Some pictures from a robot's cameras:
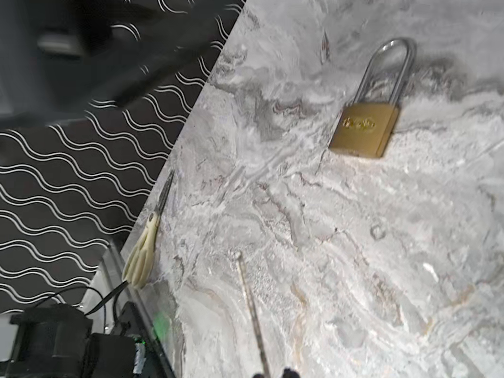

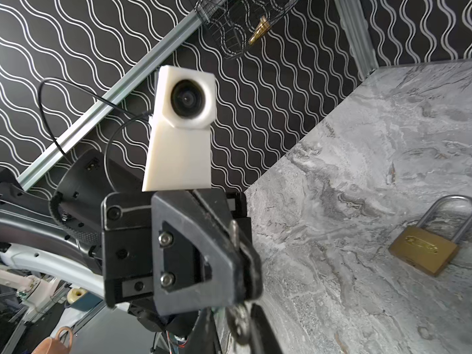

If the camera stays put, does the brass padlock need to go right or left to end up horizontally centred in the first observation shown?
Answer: Left
